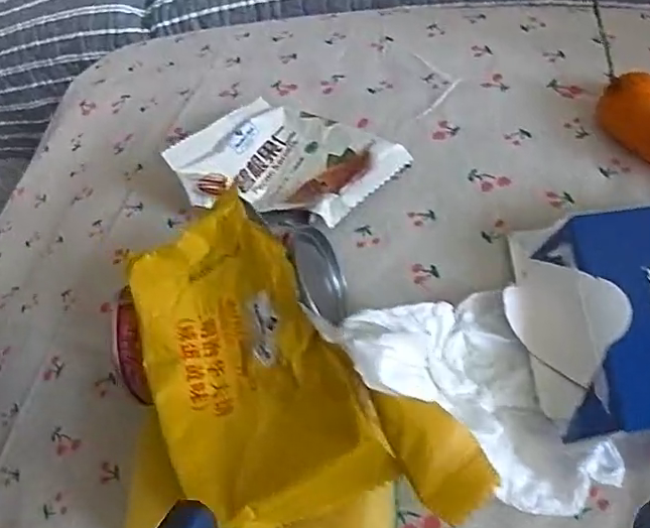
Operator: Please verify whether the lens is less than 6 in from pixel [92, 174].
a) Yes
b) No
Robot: b
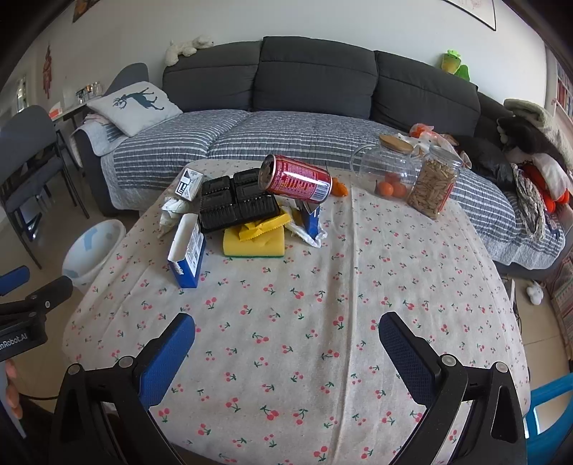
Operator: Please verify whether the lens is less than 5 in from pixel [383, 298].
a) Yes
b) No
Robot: b
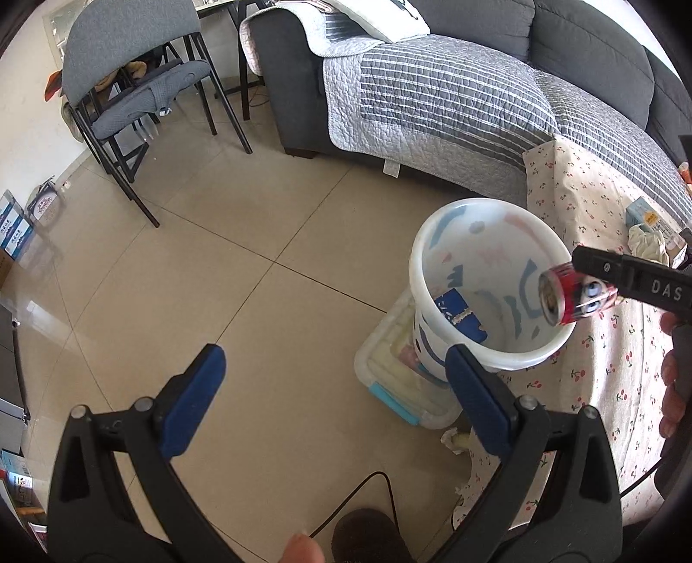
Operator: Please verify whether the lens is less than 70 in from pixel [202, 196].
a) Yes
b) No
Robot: a
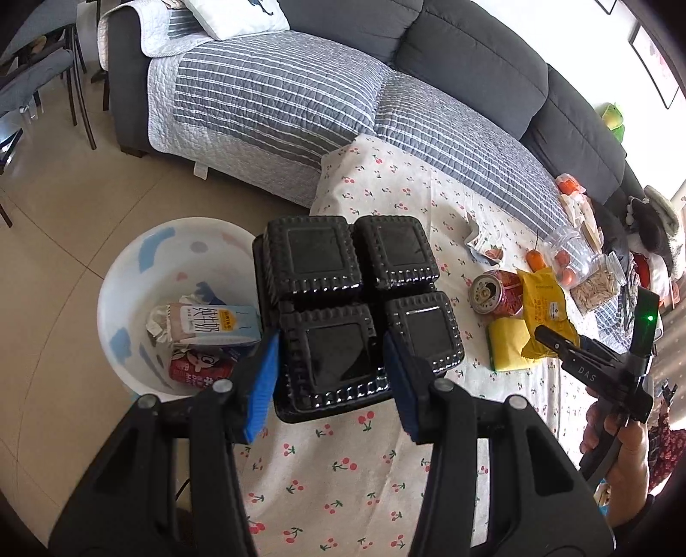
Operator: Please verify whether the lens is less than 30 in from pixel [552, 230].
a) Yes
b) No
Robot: a
